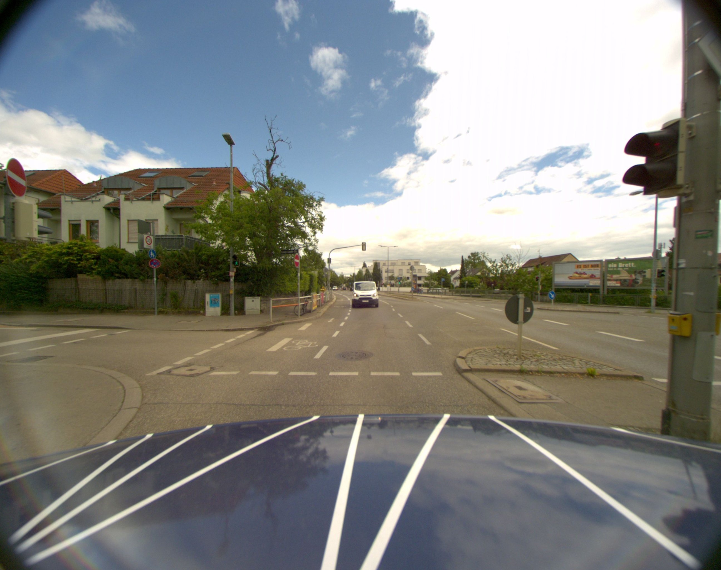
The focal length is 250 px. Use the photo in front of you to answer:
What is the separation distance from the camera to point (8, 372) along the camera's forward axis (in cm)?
492

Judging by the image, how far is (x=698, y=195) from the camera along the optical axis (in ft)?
6.97

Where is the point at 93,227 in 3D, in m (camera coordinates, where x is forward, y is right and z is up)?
(15.84, -16.79, 3.77)

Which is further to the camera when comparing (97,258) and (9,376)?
(97,258)

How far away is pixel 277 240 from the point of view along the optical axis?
13628mm

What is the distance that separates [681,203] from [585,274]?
30.8 metres

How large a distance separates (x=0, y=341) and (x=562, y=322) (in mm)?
19370

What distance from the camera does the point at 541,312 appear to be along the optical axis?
47.7 feet

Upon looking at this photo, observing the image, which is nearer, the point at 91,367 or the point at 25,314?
the point at 91,367

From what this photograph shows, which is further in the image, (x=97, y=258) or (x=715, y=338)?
(x=97, y=258)

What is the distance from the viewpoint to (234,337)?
8071 millimetres

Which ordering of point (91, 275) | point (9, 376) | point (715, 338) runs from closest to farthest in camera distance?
1. point (9, 376)
2. point (715, 338)
3. point (91, 275)

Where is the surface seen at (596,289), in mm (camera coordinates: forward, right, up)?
(26282, 24318, -217)

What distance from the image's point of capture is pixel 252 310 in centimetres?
1245

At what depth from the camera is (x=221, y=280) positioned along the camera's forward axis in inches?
519

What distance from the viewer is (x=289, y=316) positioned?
42.6ft

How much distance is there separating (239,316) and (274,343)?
234 inches

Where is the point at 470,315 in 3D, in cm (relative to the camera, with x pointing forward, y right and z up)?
(1268, 544, -139)

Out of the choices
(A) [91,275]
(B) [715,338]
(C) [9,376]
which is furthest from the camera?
(A) [91,275]

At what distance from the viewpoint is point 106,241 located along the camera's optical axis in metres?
15.6

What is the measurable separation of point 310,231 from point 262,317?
493 centimetres

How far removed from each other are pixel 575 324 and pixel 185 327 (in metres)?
15.3

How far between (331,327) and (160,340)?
5618mm
